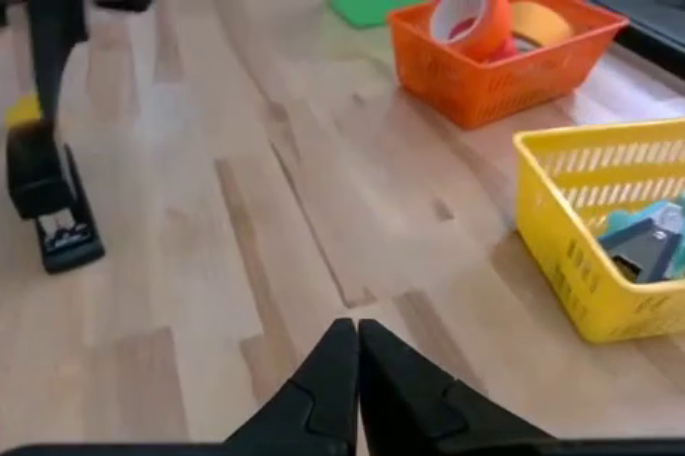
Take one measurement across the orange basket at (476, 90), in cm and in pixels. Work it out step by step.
Physical span ≈ 15.6 cm
Edge pixels: (397, 67), (596, 61)
Span in the image = sqrt((596 - 397)^2 + (67 - 61)^2) = 199 px
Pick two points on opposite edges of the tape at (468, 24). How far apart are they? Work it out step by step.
Physical span ≈ 5.7 cm
Edge pixels: (428, 30), (510, 30)
Span in the image = 510 - 428 = 82 px
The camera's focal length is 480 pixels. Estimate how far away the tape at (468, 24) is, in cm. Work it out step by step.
Distance = focal length * physical span / span in the image = 480 * 5.7 / 82 = 33.4 cm
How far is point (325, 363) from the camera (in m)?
0.081
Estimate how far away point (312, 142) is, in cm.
35.5
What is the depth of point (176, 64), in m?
0.444
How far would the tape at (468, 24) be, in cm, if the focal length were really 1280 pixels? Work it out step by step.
Distance = focal length * physical span / span in the image = 1280 * 5.7 / 82 = 89.0 cm
